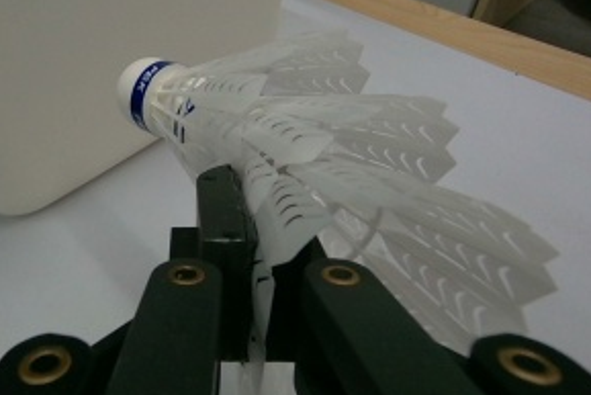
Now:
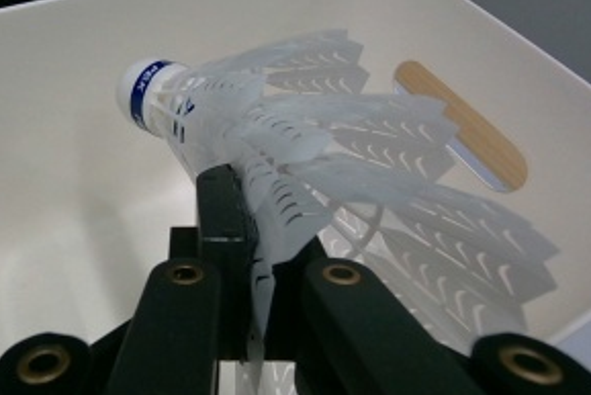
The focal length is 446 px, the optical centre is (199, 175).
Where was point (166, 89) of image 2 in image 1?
moved
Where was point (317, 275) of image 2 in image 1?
on the gripper
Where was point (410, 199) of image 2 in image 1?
moved
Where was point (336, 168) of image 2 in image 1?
moved
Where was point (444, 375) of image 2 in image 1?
on the gripper
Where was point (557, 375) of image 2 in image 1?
on the gripper
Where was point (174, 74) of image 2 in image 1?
moved
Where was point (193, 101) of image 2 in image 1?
moved
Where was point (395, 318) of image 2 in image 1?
on the gripper
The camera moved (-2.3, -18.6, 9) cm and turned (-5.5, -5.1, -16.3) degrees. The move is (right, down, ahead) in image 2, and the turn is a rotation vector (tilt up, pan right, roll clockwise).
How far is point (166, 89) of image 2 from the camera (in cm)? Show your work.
In image 1: it moved, so can't triangulate
Estimated depth ≈ 13.4 cm
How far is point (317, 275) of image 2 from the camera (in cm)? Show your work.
In image 1: it moves with the camera, so can't triangulate
Estimated depth ≈ 7.0 cm
